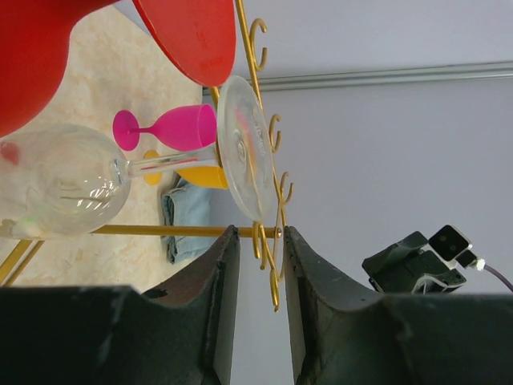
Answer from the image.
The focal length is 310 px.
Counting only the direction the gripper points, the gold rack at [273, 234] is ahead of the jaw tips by 7.8cm.
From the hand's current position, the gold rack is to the right.
